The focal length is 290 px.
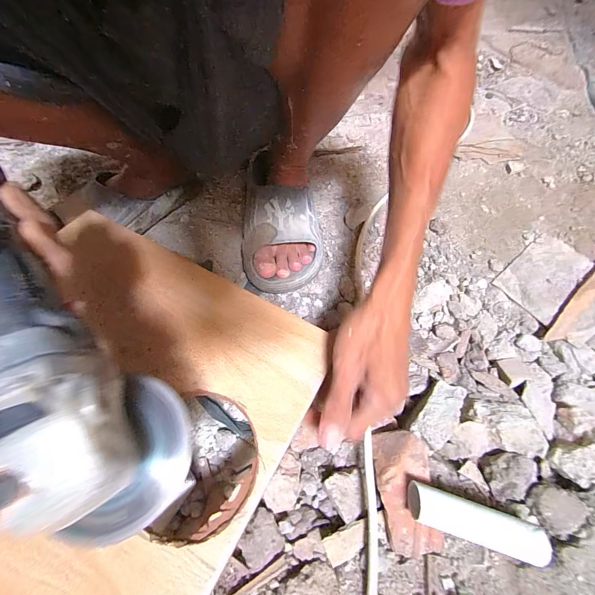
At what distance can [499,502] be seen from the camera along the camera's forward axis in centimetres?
30.7

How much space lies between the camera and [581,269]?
17.92 inches

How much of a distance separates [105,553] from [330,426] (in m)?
0.195

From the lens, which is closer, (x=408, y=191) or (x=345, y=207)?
(x=408, y=191)

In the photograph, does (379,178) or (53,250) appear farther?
(379,178)

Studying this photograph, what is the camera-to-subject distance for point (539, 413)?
1.144ft

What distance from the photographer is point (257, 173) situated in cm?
50.6

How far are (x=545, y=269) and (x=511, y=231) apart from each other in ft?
0.282

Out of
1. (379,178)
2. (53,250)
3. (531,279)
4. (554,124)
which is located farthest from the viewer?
(554,124)

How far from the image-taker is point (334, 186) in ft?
1.890

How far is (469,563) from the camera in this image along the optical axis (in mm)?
280

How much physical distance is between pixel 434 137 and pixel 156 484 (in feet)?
1.199

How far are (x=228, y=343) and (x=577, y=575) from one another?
0.384 metres

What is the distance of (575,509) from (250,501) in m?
0.321

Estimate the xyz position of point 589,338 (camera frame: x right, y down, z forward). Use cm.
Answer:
(40.4, 5.6, 40.2)

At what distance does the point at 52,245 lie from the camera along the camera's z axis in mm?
196

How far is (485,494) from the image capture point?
31.4 centimetres

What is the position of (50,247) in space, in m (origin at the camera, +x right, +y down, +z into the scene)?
(-0.166, -0.034, 0.195)

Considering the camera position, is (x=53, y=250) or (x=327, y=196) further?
(x=327, y=196)

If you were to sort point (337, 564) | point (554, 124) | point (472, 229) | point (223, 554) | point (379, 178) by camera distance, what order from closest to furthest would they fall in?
1. point (223, 554)
2. point (337, 564)
3. point (472, 229)
4. point (379, 178)
5. point (554, 124)

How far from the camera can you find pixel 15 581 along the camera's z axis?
0.692 feet

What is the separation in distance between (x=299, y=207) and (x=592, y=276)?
467 mm

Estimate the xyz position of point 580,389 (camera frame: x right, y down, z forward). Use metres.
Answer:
(0.354, 0.115, 0.363)
